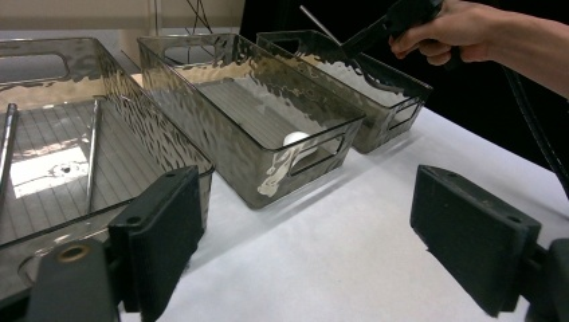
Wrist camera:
1. What's the straight distance from pixel (47, 231) over to pixel (214, 188)?
(A) 13.5 inches
(B) 6.3 inches
(C) 2.9 inches
B
2. I'm trying to figure out if pixel (35, 101) or pixel (440, 145) is closer to the camera. Which?
(A) pixel (35, 101)
(B) pixel (440, 145)
A
3. Distance of pixel (47, 231) from camera < 4 inches?
(A) No
(B) Yes
A
4. From where the camera is, is pixel (497, 161) the more distant one compared to pixel (15, 211)?
(A) Yes
(B) No
A
5. quick q: pixel (219, 179) under 5 inches from the cam?
(A) No
(B) Yes
A
6. depth from camera for pixel (214, 188)
(A) 16.7 inches
(B) 11.8 inches
B
7. Compute the norm of the vector from pixel (440, 145) to pixel (15, 211).
(A) 33.5 inches
(B) 21.1 inches
B
